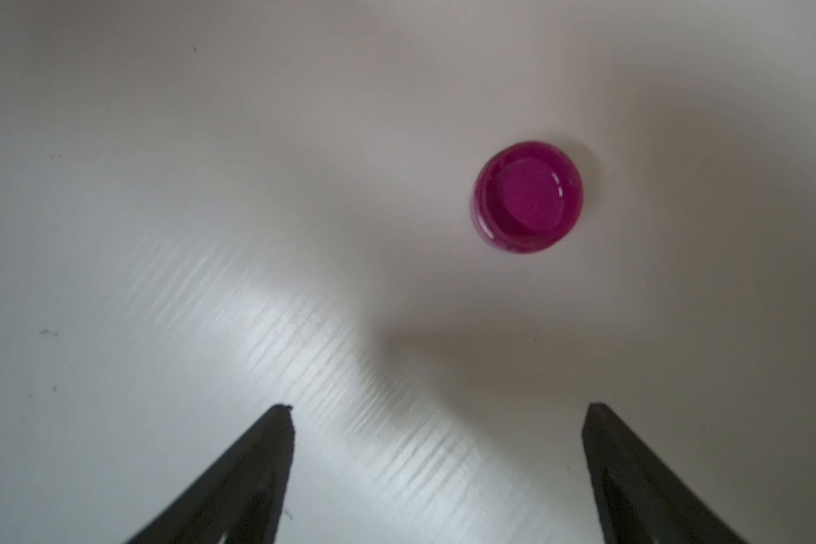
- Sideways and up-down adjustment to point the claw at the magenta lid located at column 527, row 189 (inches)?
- Right by 1.3 inches; up by 1.7 inches
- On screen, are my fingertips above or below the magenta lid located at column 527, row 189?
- Below
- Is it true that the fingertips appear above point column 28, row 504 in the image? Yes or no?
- Yes
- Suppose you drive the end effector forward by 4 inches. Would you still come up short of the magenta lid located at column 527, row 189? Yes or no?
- No
